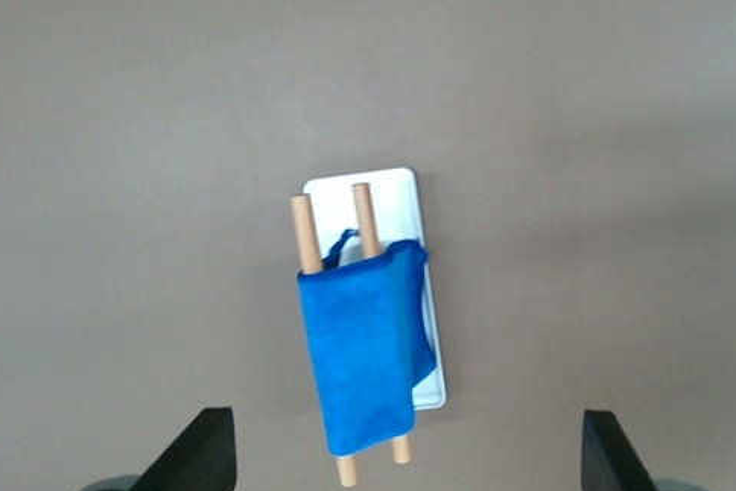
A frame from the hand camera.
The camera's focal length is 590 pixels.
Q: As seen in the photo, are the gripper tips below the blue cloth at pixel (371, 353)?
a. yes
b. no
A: a.
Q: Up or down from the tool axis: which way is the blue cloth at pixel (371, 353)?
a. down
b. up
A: a.
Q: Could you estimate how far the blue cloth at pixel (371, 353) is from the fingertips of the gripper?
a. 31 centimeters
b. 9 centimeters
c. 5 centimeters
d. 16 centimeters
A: a.
